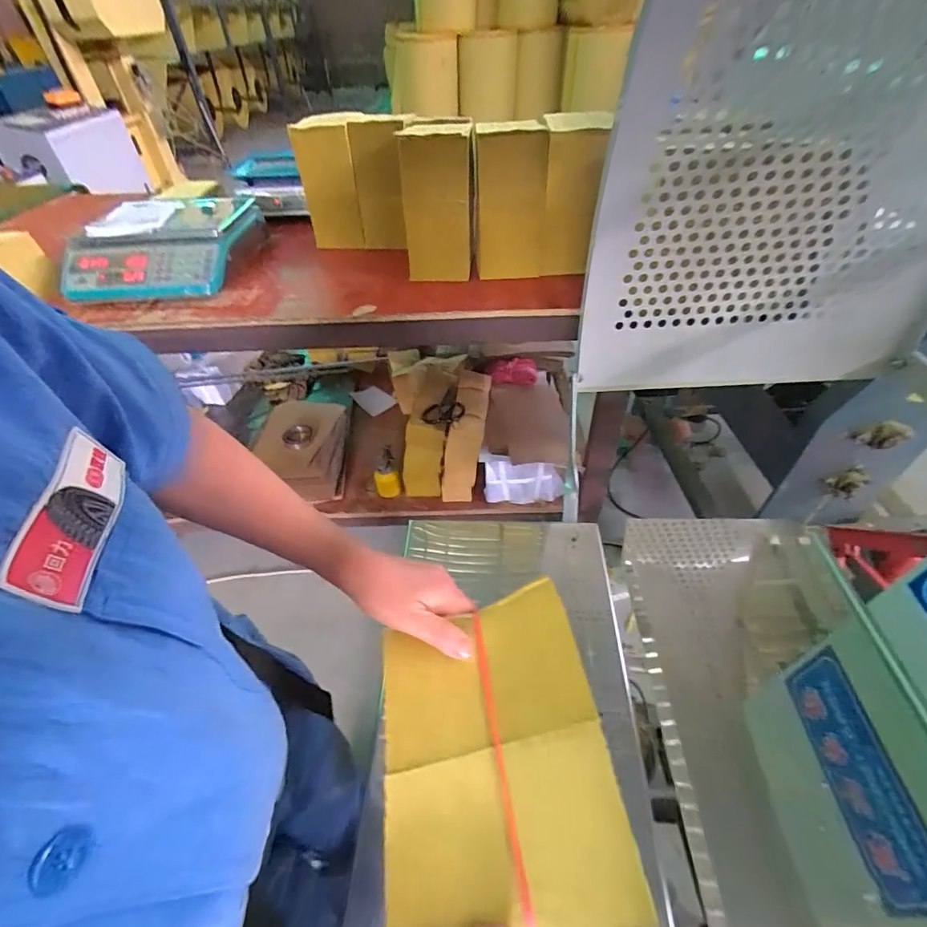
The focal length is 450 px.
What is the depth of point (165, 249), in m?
0.85
